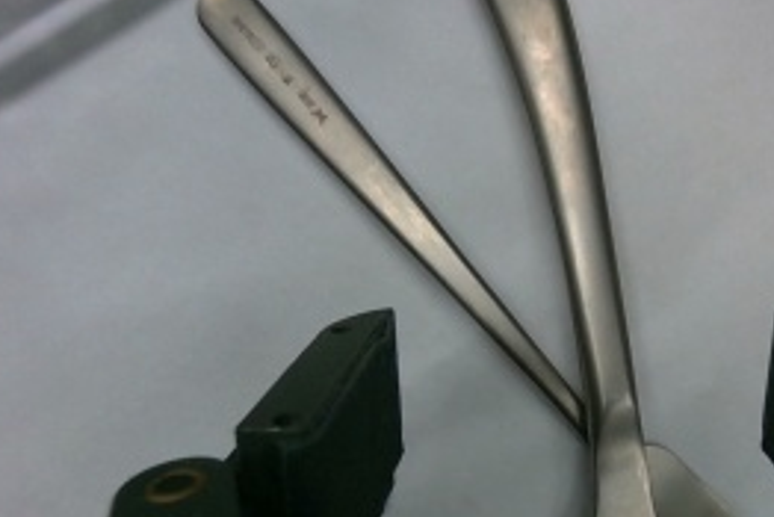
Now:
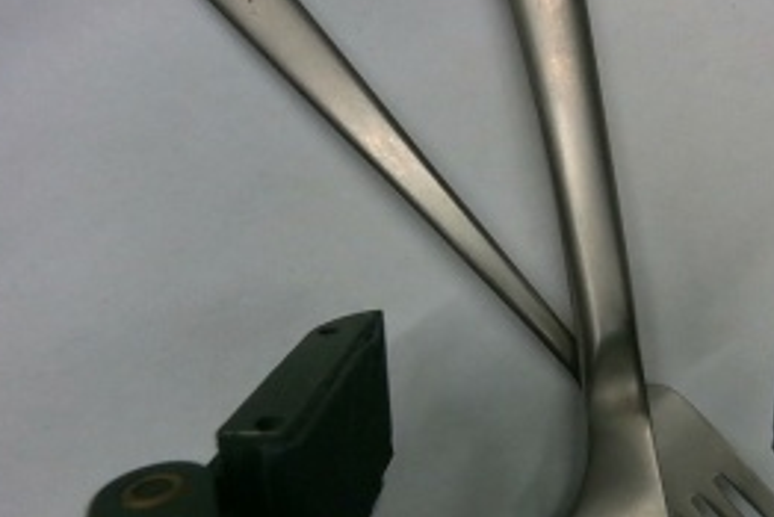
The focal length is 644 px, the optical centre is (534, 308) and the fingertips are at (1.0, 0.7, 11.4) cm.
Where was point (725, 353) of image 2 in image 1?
[712, 416]
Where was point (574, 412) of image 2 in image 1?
[581, 465]
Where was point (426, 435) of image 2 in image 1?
[446, 481]
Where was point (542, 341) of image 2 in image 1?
[551, 401]
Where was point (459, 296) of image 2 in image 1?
[466, 346]
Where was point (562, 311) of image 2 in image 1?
[571, 379]
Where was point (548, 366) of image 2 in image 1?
[557, 424]
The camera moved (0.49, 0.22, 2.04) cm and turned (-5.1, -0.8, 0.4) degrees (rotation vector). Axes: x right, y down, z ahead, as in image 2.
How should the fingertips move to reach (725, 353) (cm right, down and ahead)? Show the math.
Match in image 1: (712, 416)
Lens distortion: small
Corrected for the turn = (712, 416) rotated by (5.1, 0.8, -0.4) degrees = (720, 357)
Shift in x = 720 - 725 = -5 px, too small to triangulate
Depth ~ 12.6 cm
Right of the camera = (x - centre x) * depth / focal length = (725 - 534) * 12.6 / 644 = 3.7 cm
Down from the camera = (y - centre y) * depth / focal length = (353 - 308) * 12.6 / 644 = 0.9 cm
From the fingertips = (right, down, depth) - fingertips = (3.7, 0.9, 12.6) - (1.0, 0.7, 11.4) = (2.7, 0.2, 1.2) cm
Would closing now pinch that exact spot? maybe
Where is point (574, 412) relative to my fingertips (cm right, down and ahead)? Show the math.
Match in image 1: (581, 465)
Lens distortion: small
Corrected for the turn = (581, 465) rotated by (5.1, 0.8, -0.4) degrees = (590, 405)
Shift in x = 590 - 574 = 16 px
Pixels from centre = 590 - 534 = 56 px
Depth = (focal length * move right - pixels from centre * move ahead) / shift = (644 * 0.49 - 56 * 2.04) / 16 = (315.56 - 114.24) / 16 = 201.32 / 16 = 12.6 cm
Right of the camera = (x - centre x) * depth / focal length = (574 - 534) * 12.6 / 644 = 0.8 cm
Down from the camera = (y - centre y) * depth / focal length = (412 - 308) * 12.6 / 644 = 2.0 cm
From the fingertips = (right, down, depth) - fingertips = (0.8, 2.0, 12.6) - (1.0, 0.7, 11.4) = (-0.2, 1.3, 1.2) cm
Would closing now pinch that exact spot? maybe
